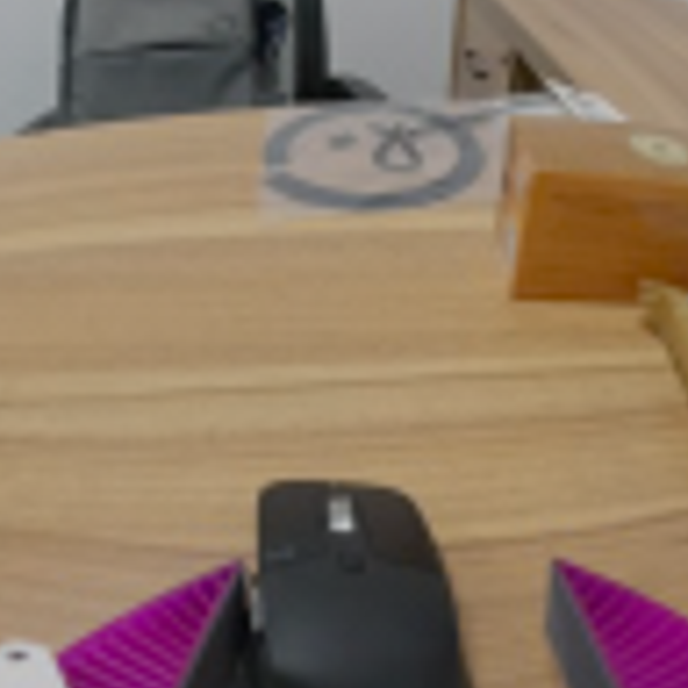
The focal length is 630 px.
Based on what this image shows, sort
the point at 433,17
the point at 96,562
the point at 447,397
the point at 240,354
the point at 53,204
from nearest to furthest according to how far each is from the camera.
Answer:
1. the point at 96,562
2. the point at 447,397
3. the point at 240,354
4. the point at 53,204
5. the point at 433,17

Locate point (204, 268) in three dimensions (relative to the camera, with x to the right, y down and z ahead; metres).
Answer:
(-0.078, -0.042, 0.343)

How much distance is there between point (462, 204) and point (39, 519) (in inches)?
11.82

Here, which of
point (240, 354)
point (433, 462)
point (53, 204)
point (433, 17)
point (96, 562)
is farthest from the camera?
point (433, 17)

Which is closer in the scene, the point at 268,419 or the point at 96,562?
the point at 96,562

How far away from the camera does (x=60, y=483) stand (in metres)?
0.24

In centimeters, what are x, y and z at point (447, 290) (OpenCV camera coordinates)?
(5.4, -2.8, 32.5)

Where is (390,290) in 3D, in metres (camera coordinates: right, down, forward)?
(0.024, -0.028, 0.326)

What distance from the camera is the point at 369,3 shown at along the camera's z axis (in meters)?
1.42

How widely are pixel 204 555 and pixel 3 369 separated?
156 millimetres

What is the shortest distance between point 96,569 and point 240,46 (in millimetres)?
779

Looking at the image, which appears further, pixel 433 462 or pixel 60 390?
pixel 60 390

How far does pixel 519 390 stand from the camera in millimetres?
274

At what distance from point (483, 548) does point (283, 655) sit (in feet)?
0.32

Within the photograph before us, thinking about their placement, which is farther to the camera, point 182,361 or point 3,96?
point 3,96

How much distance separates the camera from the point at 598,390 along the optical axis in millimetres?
273

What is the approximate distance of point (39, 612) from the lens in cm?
19.9

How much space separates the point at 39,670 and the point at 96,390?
199 millimetres

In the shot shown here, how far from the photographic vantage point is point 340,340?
0.983 ft

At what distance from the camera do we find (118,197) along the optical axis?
0.41m

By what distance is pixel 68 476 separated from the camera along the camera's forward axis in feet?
0.80

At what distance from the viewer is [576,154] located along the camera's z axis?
0.28m

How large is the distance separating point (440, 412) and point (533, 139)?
140mm
